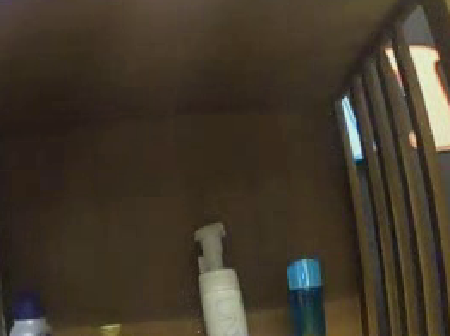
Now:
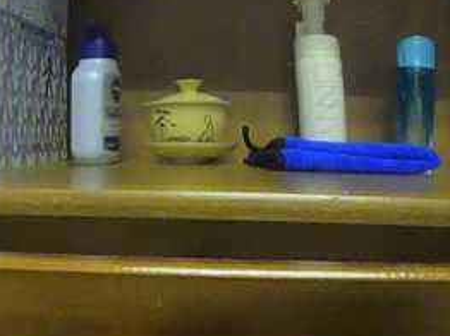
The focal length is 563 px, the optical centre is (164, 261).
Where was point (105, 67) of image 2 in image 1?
[37, 326]
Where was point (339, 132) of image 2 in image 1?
out of view
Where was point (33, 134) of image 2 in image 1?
out of view
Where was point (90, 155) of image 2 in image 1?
out of view
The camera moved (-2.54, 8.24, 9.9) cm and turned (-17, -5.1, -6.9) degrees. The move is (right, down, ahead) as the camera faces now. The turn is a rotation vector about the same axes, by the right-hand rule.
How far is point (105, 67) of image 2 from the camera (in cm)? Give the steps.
Same point in image 1: (37, 326)
Lens distortion: too large to triangulate
Depth: about 44.6 cm
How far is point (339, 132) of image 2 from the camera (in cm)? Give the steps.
Same point in image 1: out of view, so can't triangulate
Depth: about 47.7 cm
